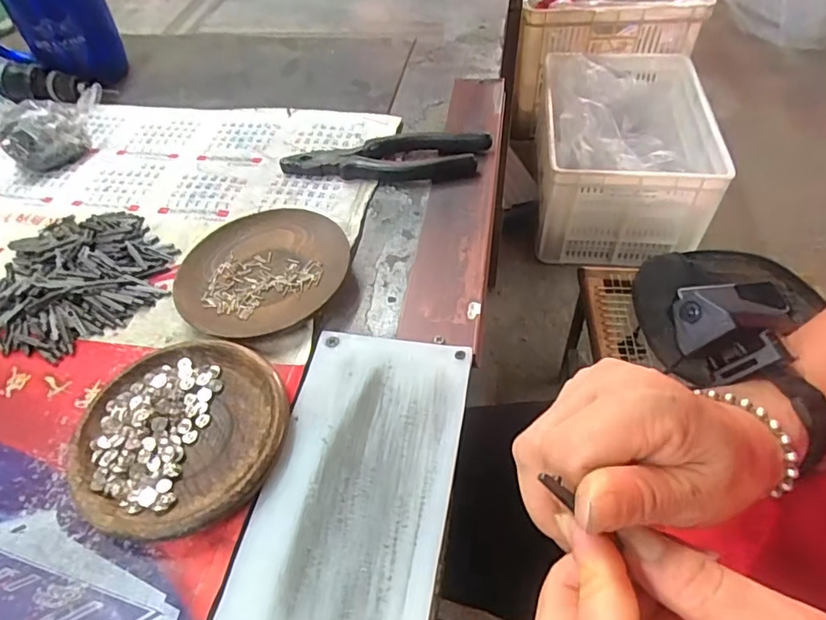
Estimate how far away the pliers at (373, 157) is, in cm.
44.4
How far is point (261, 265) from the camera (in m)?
0.36
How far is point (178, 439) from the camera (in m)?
0.28
